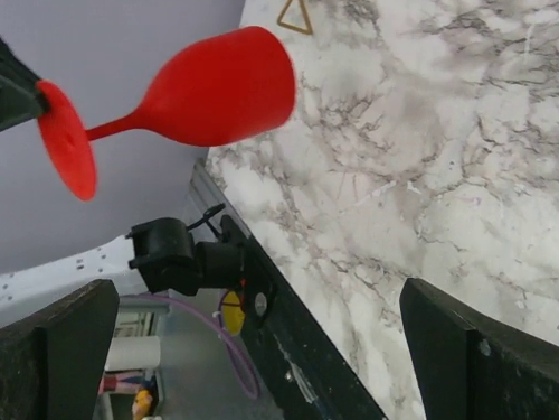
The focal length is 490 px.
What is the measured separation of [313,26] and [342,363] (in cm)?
37.6

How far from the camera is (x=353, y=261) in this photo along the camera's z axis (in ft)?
1.505

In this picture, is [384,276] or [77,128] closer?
[77,128]

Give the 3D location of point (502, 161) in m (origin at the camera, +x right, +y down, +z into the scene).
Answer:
(0.150, -0.032, 0.327)

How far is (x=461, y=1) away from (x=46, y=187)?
0.700 metres

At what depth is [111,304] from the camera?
0.141 meters

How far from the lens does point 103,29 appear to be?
2.433 ft

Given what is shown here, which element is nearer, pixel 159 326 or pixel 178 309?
pixel 178 309

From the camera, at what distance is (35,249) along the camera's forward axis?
853 millimetres

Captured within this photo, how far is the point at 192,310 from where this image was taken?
0.826 meters

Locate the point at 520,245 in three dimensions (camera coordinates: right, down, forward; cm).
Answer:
(15.4, 2.3, 30.9)

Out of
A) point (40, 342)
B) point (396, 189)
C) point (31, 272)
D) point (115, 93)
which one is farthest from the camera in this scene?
point (115, 93)

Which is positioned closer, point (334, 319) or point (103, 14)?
point (334, 319)

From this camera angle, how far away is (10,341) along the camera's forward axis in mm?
93

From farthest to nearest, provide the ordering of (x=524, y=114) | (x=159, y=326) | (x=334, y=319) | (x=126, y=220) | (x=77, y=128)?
(x=159, y=326) > (x=126, y=220) > (x=334, y=319) > (x=524, y=114) > (x=77, y=128)

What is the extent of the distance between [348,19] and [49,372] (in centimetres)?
47.9

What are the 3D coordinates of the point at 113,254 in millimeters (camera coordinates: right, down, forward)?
(-200, 54, 583)

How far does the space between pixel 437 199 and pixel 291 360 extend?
0.867 feet

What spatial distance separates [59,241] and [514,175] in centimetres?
77.8

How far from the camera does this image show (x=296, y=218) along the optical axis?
1.835 ft

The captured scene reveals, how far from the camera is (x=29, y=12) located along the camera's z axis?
2.285 feet

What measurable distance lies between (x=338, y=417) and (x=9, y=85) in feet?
1.270

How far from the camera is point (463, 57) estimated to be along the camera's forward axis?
0.366 meters
